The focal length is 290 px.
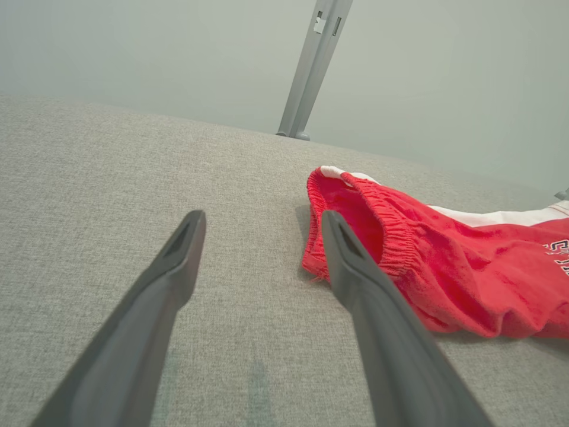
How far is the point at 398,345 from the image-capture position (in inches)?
2.66

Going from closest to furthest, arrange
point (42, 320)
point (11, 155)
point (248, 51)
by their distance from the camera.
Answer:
point (42, 320), point (11, 155), point (248, 51)

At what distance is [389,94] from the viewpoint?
67.0 centimetres

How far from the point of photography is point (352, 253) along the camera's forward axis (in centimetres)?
9.1

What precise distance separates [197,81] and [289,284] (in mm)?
518

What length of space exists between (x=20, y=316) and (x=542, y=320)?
12.35 inches

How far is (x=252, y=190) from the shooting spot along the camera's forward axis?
0.256 m

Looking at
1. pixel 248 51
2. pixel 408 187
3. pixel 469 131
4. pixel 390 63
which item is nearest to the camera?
pixel 408 187

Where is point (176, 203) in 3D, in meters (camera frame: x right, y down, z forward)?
(-0.082, -0.008, 0.215)

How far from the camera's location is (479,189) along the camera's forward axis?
42.5 cm

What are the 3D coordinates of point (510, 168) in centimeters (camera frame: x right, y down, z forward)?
(65.5, -13.2, 88.6)

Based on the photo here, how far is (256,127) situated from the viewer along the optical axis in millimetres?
655

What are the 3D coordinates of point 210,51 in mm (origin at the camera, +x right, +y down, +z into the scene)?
(-140, -312, 534)

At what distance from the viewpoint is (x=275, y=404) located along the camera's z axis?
0.469ft

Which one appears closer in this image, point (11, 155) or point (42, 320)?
point (42, 320)

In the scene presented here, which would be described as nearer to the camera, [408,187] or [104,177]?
[104,177]

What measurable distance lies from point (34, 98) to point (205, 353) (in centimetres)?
32.4

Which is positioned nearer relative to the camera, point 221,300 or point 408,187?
point 221,300

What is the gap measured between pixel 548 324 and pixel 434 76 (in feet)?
1.973

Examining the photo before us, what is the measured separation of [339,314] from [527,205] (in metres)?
0.400

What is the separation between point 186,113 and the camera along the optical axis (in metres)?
0.602

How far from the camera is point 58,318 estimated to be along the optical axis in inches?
5.26

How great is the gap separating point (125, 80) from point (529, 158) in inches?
42.26
